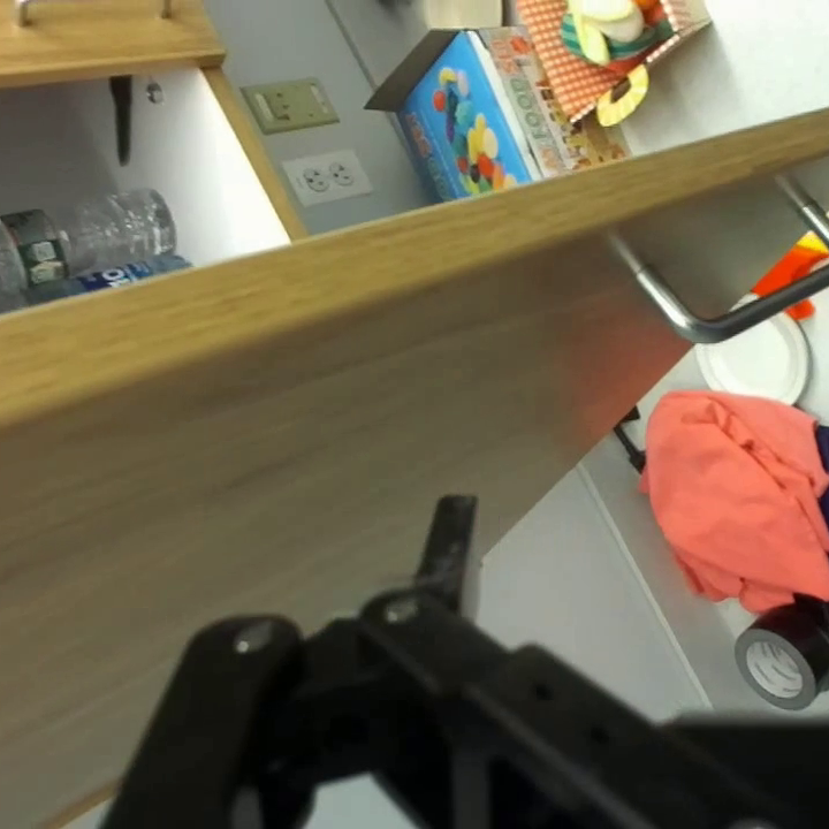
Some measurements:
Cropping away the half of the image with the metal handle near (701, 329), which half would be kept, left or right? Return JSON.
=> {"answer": "left"}
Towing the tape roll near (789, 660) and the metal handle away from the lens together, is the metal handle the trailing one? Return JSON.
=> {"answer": "yes"}
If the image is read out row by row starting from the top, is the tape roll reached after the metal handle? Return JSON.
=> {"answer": "yes"}
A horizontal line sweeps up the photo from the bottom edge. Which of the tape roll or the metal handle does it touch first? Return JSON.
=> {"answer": "the tape roll"}
